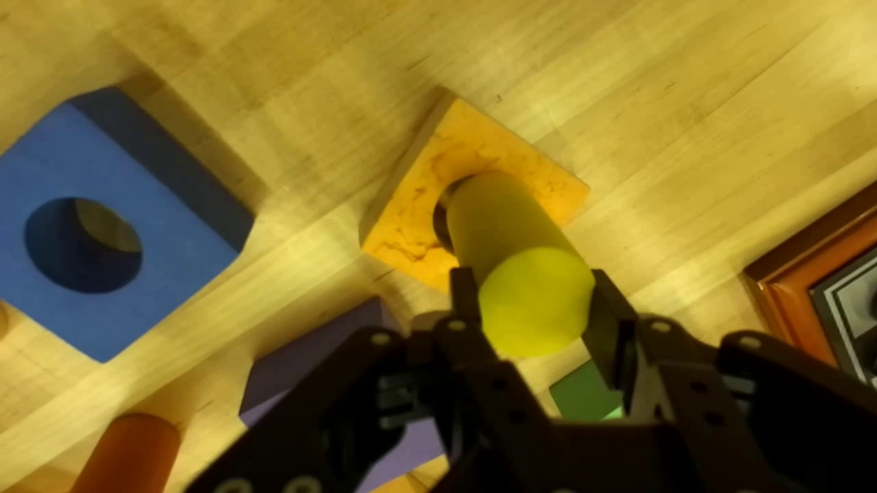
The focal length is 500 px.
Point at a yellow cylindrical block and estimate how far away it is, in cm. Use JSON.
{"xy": [534, 278], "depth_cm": 15.0}
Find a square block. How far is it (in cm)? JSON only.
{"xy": [464, 146], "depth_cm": 20.0}
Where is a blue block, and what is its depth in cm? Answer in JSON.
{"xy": [96, 155], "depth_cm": 16.7}
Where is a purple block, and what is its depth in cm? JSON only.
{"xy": [281, 368], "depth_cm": 23.4}
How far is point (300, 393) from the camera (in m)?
0.098
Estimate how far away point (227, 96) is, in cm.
19.9
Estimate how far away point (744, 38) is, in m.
0.221
